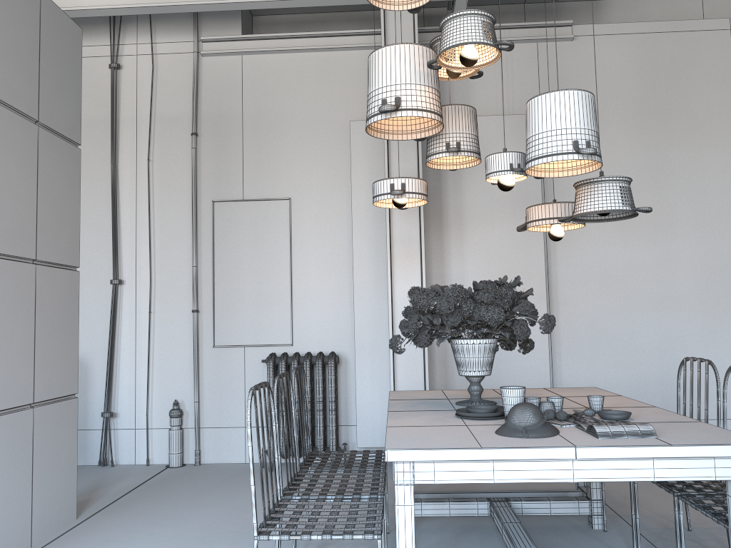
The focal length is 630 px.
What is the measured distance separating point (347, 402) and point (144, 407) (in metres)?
1.82

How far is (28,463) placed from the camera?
3538mm

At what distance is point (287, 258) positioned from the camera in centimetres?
571

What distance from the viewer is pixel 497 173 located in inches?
120

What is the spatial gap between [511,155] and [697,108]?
357 cm

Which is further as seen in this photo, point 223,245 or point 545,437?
point 223,245

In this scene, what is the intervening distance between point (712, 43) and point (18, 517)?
644 cm

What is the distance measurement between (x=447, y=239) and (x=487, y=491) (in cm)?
220

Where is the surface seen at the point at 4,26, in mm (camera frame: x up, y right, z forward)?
(1337, -1951, 3422)

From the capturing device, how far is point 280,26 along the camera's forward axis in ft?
20.9

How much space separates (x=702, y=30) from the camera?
5.70 m

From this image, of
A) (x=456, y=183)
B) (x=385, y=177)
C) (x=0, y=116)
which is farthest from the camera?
(x=456, y=183)

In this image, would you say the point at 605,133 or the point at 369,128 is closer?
the point at 369,128

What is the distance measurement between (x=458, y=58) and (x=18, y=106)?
95.9 inches

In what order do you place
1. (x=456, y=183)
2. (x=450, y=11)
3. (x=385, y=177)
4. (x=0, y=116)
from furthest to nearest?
(x=450, y=11) > (x=456, y=183) > (x=385, y=177) > (x=0, y=116)

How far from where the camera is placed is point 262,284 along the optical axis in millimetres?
5701

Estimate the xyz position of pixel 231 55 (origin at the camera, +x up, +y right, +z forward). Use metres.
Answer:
(2.03, -1.24, 5.88)

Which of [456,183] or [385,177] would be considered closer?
[385,177]

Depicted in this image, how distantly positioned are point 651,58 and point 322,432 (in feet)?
14.4

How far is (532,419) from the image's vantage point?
7.39 feet

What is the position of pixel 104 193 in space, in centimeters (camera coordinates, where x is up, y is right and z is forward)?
(74, -241, 584)

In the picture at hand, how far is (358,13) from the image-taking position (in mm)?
6333

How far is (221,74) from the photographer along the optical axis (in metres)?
5.88
